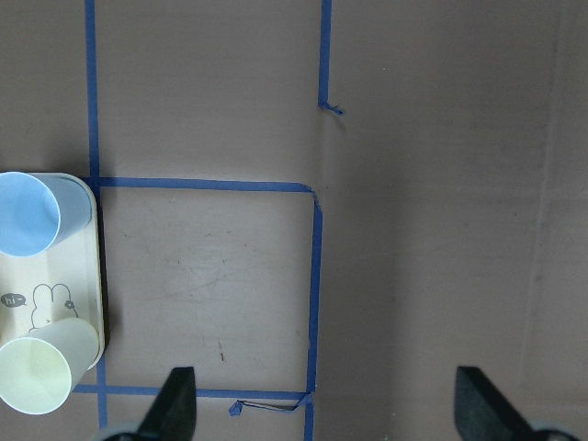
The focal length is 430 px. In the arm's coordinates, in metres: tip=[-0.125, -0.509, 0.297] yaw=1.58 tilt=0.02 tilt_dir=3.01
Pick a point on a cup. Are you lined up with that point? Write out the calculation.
Cup: at (43, 363)
Spot straight below the gripper: (309, 248)
Error right in the image ~ -0.290 m
Error up in the image ~ -0.116 m
Image right, in the arm's axes = (cos(yaw), sin(yaw)) = (cos(1.58), sin(1.58)) = (-0.009, 1.000)
Image up, in the arm's axes = (-sin(yaw), cos(yaw)) = (-1.000, -0.009)
Move = error right * image right + error up * image up = -0.290 * (-0.009, 1.000) + (-0.116) * (-1.000, -0.009) = (0.119, -0.289) m
New position = tip + move = (-0.125, -0.509) + (0.119, -0.289) = (-0.006, -0.798) m
Distance to move = sqrt(0.119**2 + (-0.289)**2) = 0.313 m
Lined up (within 0.02 m)? 0.313 >= 0.02, so no
